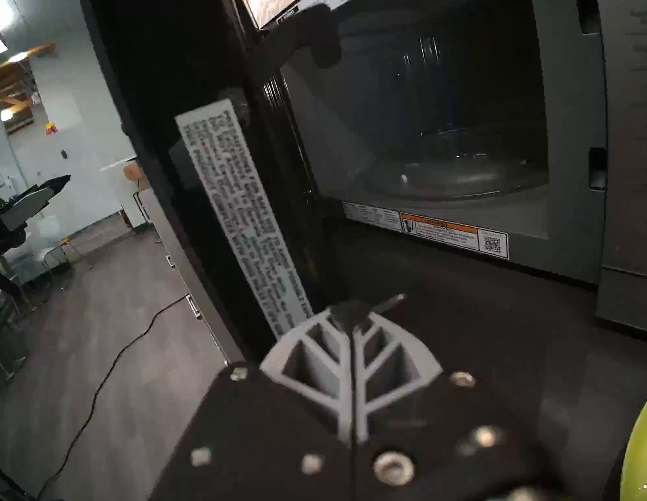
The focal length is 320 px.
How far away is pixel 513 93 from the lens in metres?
0.44

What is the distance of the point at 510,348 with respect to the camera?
216 millimetres

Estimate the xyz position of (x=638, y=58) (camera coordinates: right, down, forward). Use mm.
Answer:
(147, -88, 103)

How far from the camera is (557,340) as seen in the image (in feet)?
0.67

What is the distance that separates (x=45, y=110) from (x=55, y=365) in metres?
3.74

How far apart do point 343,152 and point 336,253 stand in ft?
0.64

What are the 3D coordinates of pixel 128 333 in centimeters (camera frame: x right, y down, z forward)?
(-136.2, 58.7, 218.3)

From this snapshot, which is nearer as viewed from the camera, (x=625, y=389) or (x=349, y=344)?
(x=349, y=344)

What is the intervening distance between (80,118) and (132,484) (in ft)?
15.56

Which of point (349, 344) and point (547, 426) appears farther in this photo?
point (547, 426)

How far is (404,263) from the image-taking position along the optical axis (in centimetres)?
35.3

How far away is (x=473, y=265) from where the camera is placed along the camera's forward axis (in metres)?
0.31

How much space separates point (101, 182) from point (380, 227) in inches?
202.81

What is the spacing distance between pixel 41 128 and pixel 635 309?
5717 mm

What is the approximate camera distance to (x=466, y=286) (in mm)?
287

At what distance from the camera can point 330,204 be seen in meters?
0.49

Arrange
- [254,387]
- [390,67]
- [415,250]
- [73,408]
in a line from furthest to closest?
[73,408]
[390,67]
[415,250]
[254,387]

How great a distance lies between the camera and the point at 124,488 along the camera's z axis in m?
1.11

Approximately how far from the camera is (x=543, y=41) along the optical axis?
6.38 inches

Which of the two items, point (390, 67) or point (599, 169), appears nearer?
point (599, 169)

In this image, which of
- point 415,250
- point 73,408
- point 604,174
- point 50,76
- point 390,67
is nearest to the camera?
point 604,174

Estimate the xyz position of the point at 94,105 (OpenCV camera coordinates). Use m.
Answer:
(-3.213, -1.952, 3.978)

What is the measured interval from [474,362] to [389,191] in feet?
0.81
